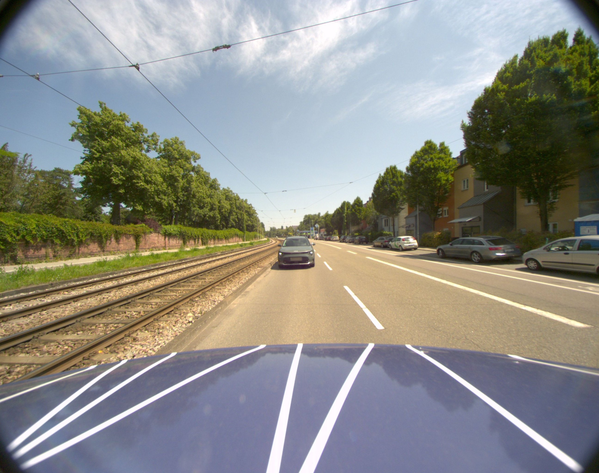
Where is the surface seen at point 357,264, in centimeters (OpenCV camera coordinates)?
(316, 141, 1178)

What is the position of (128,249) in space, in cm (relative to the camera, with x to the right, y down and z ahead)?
(-1527, 93, 1864)

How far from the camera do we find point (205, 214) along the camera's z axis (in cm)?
4303

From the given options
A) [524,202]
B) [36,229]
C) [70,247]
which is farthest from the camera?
[524,202]

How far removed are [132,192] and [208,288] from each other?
22.0 meters

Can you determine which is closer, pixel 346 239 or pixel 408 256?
pixel 408 256

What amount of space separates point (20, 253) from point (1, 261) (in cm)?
74

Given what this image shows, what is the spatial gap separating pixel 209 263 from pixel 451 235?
27430 mm

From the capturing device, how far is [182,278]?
9.03 m

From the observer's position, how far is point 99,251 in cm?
1586

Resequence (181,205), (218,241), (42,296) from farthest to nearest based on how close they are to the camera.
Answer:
(218,241) → (181,205) → (42,296)

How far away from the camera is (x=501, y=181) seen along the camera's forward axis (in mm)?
14369

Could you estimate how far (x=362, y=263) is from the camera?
11.9 meters

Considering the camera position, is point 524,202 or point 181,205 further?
point 181,205

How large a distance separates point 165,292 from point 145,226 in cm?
1819

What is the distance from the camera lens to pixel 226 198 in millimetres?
56854

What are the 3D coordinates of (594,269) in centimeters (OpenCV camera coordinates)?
(1019, 106, 728)

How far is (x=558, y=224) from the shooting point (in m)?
14.8

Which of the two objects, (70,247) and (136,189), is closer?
(70,247)

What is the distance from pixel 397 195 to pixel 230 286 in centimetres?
3170

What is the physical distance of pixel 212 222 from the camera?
47.8 m

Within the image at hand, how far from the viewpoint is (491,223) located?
1804 cm

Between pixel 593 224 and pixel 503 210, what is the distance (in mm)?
9019
